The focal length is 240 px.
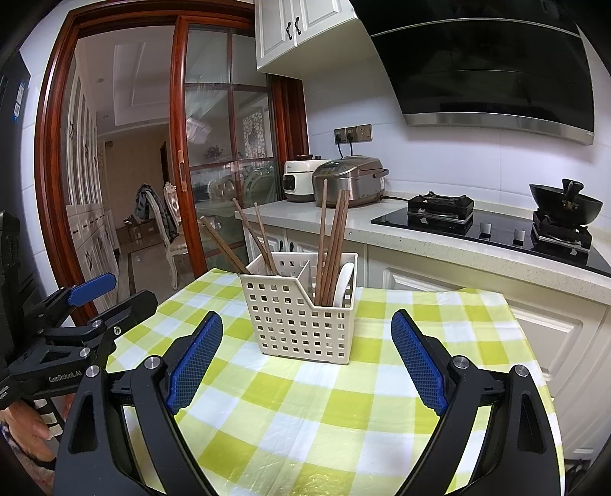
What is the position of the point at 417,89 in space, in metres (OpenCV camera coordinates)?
(0.444, -0.657, 0.708)

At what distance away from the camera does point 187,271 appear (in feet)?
8.34

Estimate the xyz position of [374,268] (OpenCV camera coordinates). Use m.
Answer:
(0.198, 0.047, 0.676)

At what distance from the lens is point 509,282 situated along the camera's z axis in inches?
14.93

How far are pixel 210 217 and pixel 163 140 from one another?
4.60 metres

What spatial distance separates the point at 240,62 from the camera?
108.8cm

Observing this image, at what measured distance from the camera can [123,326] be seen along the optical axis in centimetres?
10.7

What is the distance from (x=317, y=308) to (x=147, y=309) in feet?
0.64

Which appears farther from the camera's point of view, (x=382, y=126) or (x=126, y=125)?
(x=126, y=125)

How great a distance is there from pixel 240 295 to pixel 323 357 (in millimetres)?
292

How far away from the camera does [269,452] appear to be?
7.43 inches

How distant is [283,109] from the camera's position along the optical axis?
1.36 m

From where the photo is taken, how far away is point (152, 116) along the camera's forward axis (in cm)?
328.5

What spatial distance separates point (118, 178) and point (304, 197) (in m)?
4.80

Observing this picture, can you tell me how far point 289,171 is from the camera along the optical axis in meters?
1.18

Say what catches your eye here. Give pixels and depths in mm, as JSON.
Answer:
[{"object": "spoon", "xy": [344, 283], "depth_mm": 319}]

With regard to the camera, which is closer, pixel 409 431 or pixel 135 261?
pixel 409 431

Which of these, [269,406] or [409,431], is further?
[269,406]
